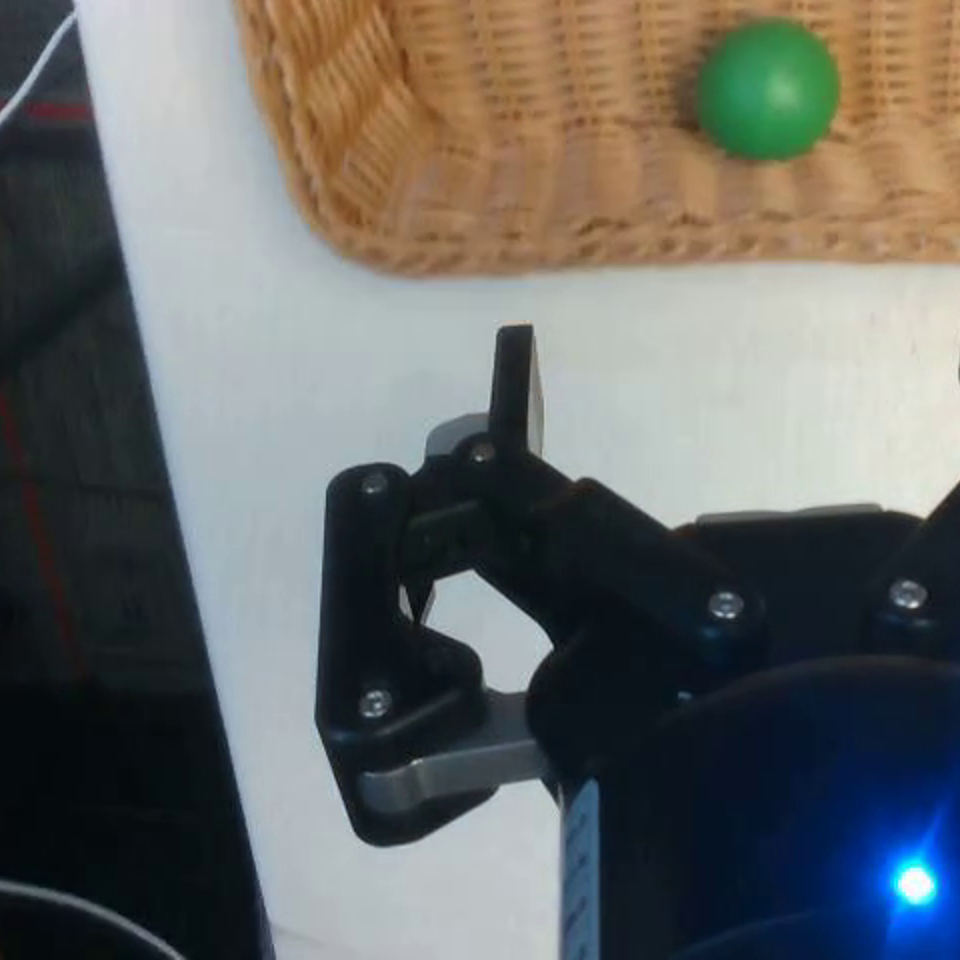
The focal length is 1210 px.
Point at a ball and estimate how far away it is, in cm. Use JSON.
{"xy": [767, 87], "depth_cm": 36.3}
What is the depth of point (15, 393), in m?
1.437
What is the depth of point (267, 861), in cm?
64.7
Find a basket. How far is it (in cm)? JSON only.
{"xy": [379, 193], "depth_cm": 40.1}
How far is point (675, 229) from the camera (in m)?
0.382
